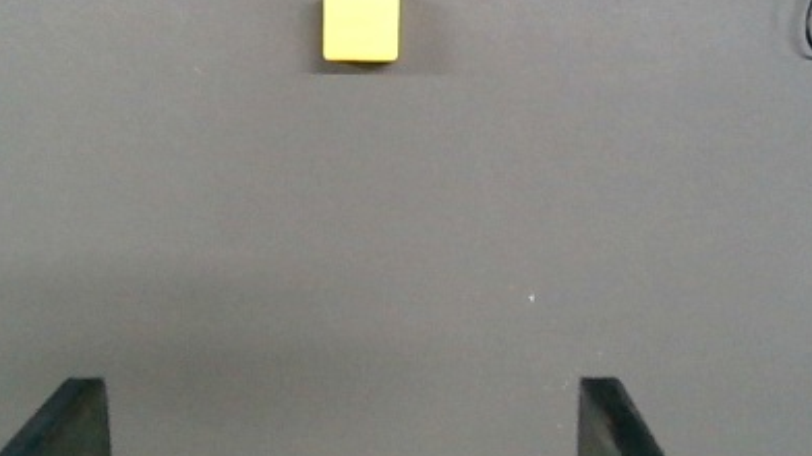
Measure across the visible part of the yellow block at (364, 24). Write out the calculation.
Physical size ≈ 5.0 cm
Opposite edges: (324, 24), (398, 24)
Size in the image = 398 − 324 = 74 px
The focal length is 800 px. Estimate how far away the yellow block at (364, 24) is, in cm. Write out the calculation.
Distance from the camera = focal length × physical size ÷ size in the image = 800 × 5.0 ÷ 74 = 54.1 cm
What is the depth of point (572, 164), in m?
0.595
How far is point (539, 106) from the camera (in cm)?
59.2
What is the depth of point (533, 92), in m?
0.591
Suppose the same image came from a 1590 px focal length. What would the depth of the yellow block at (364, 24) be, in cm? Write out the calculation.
Distance from the camera = focal length × physical size ÷ size in the image = 1590 × 5.0 ÷ 74 = 107.4 cm
